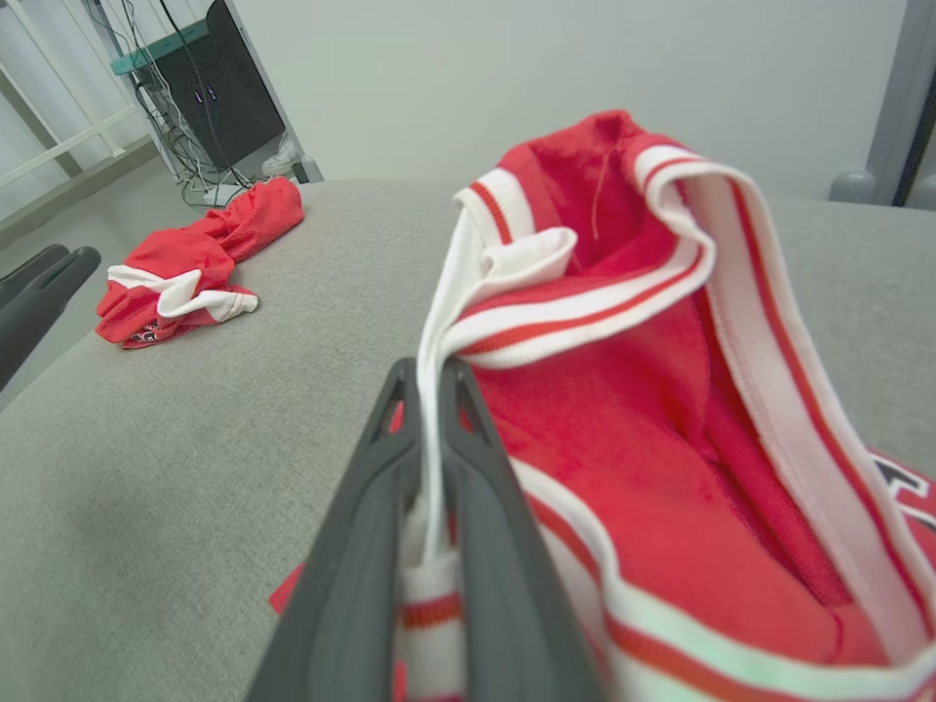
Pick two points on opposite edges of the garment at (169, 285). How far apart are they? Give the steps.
Actual size ≈ 17.3 cm
Endpoints: (101, 317), (278, 237)
Size in the image = sqrt((278 - 101)^2 + (317 - 237)^2) = 194 px
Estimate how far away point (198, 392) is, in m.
0.329
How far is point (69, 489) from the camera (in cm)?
30.9
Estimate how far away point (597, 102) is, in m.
0.613
